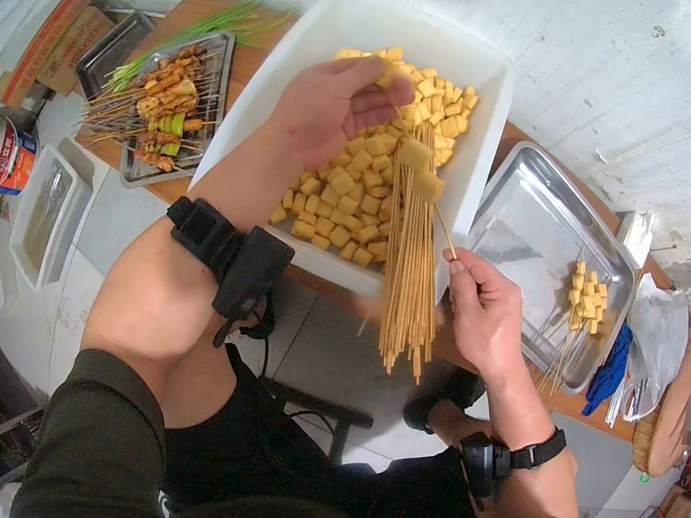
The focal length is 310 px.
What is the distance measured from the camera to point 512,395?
24.1cm

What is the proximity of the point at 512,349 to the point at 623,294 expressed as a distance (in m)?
0.468

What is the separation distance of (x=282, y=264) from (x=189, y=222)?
80 millimetres

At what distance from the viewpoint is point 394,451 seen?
70.4 cm

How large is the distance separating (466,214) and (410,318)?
0.470 ft

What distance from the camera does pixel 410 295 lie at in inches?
12.85

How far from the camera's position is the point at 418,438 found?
0.716m

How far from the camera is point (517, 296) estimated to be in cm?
25.4

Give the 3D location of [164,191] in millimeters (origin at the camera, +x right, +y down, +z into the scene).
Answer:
(-305, -115, 448)

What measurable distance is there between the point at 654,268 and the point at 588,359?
1.115ft

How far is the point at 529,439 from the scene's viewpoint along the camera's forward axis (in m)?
0.227

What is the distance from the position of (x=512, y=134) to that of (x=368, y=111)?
0.395 metres

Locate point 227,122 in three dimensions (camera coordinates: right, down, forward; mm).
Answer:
(-148, -168, 339)

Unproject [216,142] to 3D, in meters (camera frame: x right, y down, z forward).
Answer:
(-0.159, -0.142, 0.338)

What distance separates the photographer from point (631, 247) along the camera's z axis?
0.434m

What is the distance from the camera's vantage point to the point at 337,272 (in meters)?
0.343

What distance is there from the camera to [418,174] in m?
0.272

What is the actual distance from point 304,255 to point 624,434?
88.4 cm
